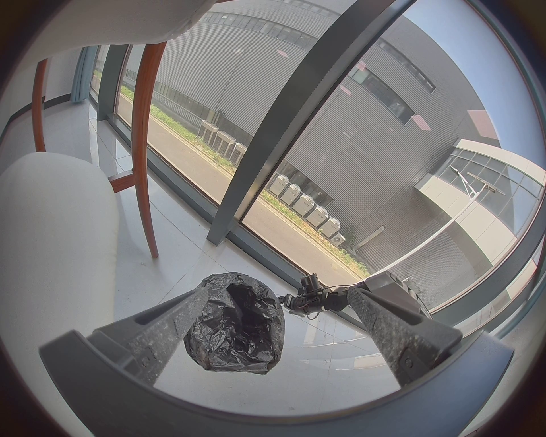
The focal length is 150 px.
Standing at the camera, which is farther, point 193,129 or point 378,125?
point 193,129

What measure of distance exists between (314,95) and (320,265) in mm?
693

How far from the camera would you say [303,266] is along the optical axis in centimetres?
74.4

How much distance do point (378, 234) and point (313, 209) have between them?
0.302 meters

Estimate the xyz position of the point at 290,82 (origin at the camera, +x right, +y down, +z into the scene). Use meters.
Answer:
(0.039, -0.301, 0.254)

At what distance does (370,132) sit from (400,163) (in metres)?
0.151

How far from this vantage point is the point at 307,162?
1.611 ft

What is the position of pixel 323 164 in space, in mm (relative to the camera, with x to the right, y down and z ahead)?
(176, -186, 478)

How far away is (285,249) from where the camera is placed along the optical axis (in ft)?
2.382

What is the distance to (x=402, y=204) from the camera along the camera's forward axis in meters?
0.444

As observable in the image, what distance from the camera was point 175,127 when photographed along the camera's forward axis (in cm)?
57.9

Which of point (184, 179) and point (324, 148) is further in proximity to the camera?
point (184, 179)

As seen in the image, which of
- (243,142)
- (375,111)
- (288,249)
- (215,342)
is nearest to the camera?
(215,342)

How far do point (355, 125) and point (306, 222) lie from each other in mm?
410

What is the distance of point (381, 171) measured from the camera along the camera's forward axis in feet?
1.381

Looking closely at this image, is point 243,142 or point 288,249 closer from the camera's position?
point 243,142

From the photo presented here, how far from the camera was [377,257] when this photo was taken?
59.6 centimetres

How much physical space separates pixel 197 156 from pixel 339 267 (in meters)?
0.882

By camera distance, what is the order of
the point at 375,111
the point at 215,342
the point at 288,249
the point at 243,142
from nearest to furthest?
the point at 215,342 < the point at 375,111 < the point at 243,142 < the point at 288,249

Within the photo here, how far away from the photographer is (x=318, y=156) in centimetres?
47.0

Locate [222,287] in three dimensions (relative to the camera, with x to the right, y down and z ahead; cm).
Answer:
(-11.3, 15.6, 30.6)

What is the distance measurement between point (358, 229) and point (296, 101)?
0.515m

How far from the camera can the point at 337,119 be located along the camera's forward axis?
15.33 inches
